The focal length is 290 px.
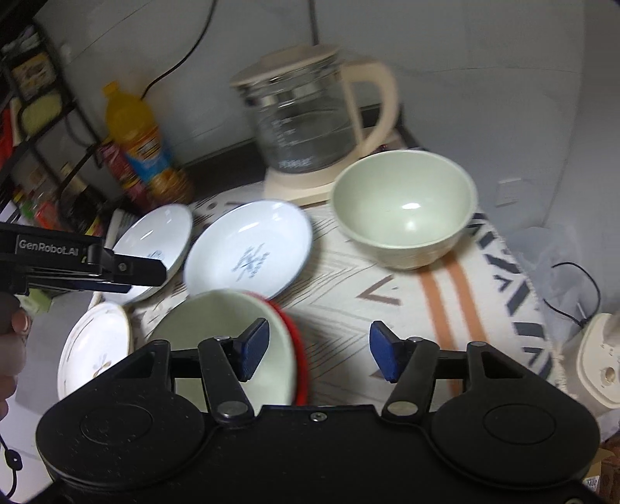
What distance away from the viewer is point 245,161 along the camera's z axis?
513 millimetres

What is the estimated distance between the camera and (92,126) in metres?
0.401

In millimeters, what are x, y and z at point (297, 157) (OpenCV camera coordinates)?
(-27, -125, 349)

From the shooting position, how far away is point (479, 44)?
0.376 meters

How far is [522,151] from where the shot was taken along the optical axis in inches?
22.56

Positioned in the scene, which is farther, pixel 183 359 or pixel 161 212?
pixel 161 212

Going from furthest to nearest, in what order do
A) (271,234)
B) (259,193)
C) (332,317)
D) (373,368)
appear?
(259,193) → (271,234) → (332,317) → (373,368)

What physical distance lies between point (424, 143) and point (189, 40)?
0.506 m

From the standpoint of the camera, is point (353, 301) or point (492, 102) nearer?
point (353, 301)

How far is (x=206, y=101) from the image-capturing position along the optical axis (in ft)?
1.444

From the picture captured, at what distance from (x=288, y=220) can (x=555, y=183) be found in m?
0.854

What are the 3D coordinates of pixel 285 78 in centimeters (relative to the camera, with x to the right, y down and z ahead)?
(-3.7, -19.6, 27.5)

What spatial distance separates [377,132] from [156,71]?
1.306 ft

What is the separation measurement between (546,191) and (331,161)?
2.538 ft

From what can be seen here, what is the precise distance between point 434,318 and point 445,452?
237 mm

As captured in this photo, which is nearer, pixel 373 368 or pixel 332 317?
pixel 373 368

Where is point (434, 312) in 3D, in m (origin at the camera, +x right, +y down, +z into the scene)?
(0.114, 0.055, 0.262)

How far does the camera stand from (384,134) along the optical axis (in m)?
0.364

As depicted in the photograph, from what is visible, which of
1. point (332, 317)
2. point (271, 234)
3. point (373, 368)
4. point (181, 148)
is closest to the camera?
point (373, 368)

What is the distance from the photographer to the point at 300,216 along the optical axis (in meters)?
0.351

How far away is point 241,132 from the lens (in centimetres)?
50.1

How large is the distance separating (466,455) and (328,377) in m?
0.228

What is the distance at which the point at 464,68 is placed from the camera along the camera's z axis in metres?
0.421
